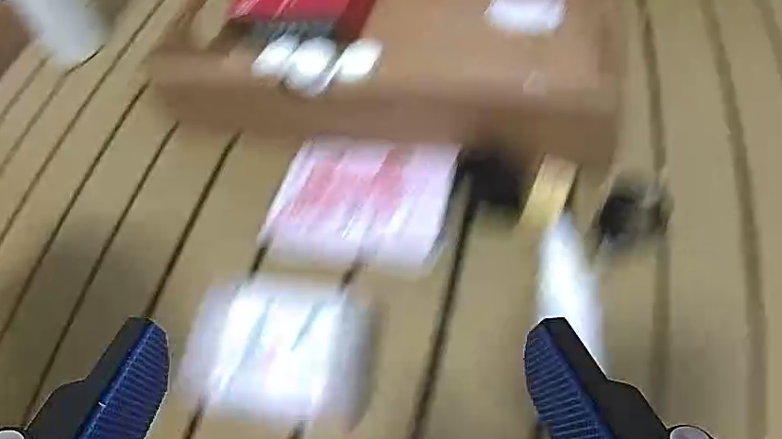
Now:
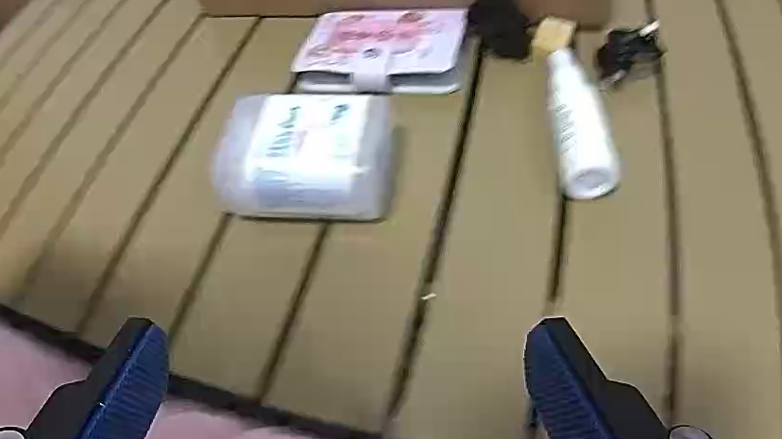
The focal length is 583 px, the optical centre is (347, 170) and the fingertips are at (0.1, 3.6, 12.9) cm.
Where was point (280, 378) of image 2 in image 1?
out of view
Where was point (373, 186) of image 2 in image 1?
[346, 392]
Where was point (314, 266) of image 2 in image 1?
out of view
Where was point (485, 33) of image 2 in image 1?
[474, 190]
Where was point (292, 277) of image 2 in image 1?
out of view
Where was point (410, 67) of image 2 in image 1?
[388, 245]
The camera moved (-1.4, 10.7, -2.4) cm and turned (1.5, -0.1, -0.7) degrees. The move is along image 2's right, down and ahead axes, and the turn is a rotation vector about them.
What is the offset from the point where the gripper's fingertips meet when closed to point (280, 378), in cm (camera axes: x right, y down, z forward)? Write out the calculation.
In image 1: out of view, so can't triangulate
Depth ≈ 24.9 cm
Right of the camera ≈ -3.0 cm
Down from the camera ≈ 9.3 cm
From the fingertips = (right, down, depth) - fingertips = (-3.0, 9.3, 24.9) - (0.1, 3.6, 12.9) = (-3.1, 5.7, 12.0) cm
Between the fingers? no
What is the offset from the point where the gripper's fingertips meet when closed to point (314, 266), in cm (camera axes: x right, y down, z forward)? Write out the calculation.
In image 1: out of view, so can't triangulate
Depth ≈ 28.5 cm
Right of the camera = (x - centre x) · depth / focal length = (314 - 347) · 28.5 / 583 = -1.6 cm
Down from the camera = (y - centre y) · depth / focal length = (266 - 170) · 28.5 / 583 = 4.7 cm
From the fingertips = (right, down, depth) - fingertips = (-1.6, 4.7, 28.5) - (0.1, 3.6, 12.9) = (-1.7, 1.1, 15.6) cm
Between the fingers? no
